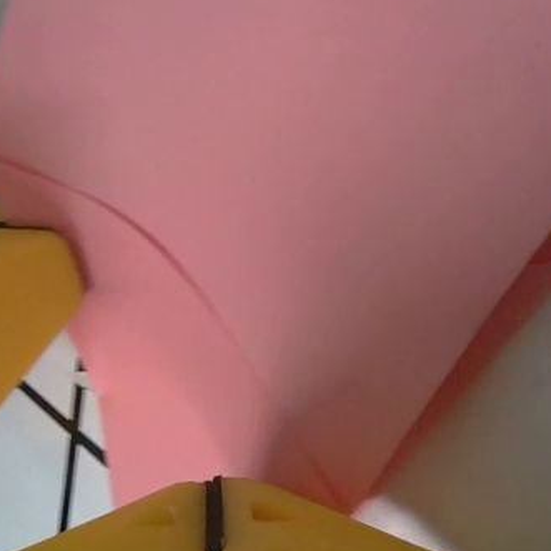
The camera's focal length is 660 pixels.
**How far to the left or right of where the gripper is pointing is the pink-red paper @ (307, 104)?**
My estimate is 1.3 cm right.

**how far ahead of the gripper tips is the pink-red paper along its axis**
2.6 cm forward.

